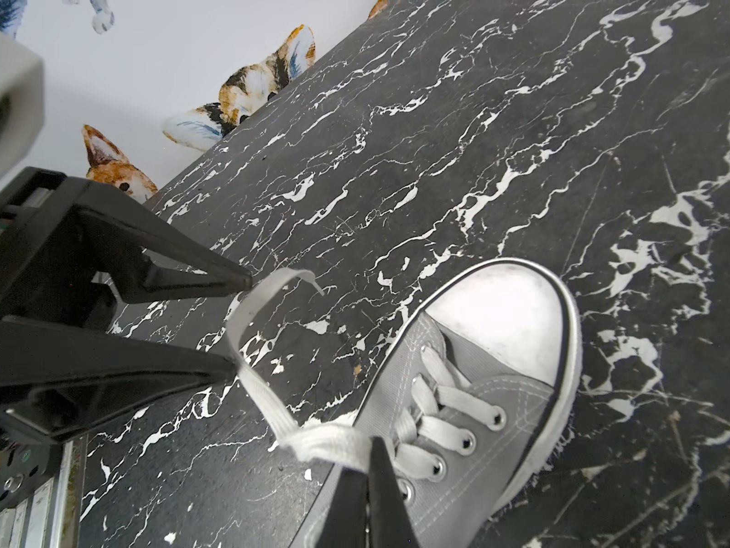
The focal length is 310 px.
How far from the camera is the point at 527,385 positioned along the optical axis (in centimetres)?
13.2

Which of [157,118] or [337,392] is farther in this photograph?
[157,118]

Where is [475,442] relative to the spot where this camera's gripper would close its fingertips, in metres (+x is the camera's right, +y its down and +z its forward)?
(0.040, 0.014, 0.034)

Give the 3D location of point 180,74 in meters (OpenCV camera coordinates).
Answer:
(-0.288, -0.290, 0.485)

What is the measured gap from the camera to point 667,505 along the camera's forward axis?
5.07 inches

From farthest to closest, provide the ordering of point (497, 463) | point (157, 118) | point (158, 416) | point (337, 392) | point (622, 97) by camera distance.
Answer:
point (157, 118)
point (158, 416)
point (622, 97)
point (337, 392)
point (497, 463)

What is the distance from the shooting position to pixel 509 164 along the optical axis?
248 mm

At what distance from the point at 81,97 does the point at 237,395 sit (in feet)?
1.607

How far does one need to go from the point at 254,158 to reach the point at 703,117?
1.435 ft

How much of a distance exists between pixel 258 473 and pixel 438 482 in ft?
0.456

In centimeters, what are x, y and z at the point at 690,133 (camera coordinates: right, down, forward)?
(21.7, -8.7, 20.2)

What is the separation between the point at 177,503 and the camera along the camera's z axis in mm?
218

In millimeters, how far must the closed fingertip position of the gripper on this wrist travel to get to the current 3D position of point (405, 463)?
42

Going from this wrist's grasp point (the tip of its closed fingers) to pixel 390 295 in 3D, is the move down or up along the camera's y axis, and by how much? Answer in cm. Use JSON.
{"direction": "up", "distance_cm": 3.6}

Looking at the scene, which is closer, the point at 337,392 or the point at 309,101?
the point at 337,392

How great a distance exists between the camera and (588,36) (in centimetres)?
28.1

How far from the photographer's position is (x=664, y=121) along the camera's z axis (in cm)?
21.3

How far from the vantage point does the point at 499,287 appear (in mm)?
159

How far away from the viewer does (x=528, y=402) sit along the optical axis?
131mm

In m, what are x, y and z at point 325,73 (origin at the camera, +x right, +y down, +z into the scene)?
(-0.059, -0.279, 0.462)

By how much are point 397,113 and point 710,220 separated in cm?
27.0

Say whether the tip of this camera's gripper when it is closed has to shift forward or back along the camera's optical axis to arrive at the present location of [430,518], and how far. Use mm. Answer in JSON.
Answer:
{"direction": "back", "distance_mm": 29}

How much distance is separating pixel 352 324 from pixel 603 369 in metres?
0.155

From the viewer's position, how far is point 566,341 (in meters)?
0.137

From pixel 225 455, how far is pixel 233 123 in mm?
524

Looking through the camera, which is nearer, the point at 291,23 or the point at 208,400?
the point at 208,400

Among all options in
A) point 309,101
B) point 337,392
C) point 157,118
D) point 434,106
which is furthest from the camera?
point 157,118
